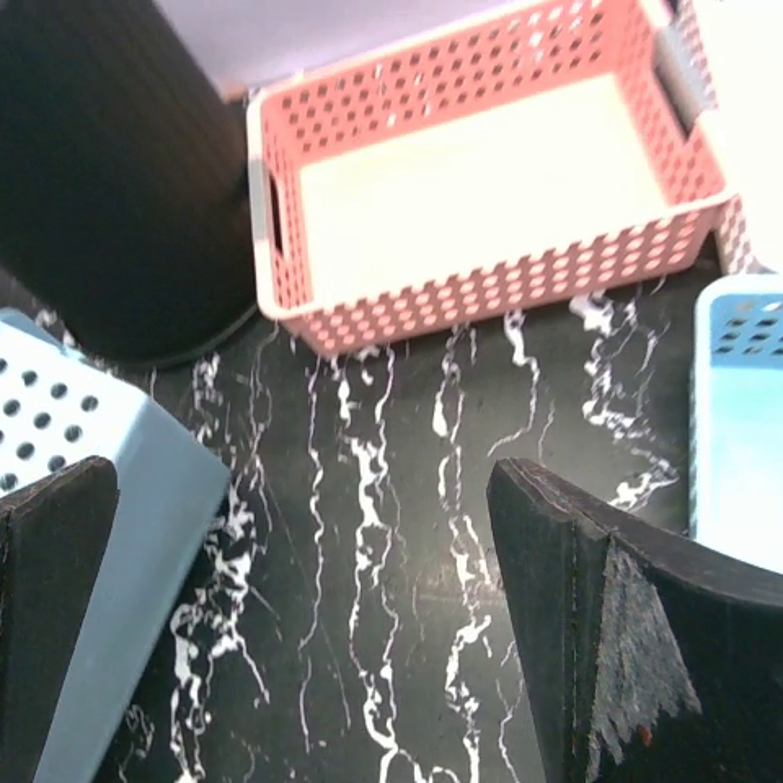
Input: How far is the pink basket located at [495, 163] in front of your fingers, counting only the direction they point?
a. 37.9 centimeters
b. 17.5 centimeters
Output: a.
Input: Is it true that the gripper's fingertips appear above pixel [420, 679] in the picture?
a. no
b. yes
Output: b.
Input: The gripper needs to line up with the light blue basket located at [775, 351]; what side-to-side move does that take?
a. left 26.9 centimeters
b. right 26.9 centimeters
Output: b.
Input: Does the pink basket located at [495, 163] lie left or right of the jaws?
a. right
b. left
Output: a.
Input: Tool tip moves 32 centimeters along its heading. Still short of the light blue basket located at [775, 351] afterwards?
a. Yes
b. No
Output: b.
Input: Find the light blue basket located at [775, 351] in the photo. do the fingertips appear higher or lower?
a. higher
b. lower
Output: b.
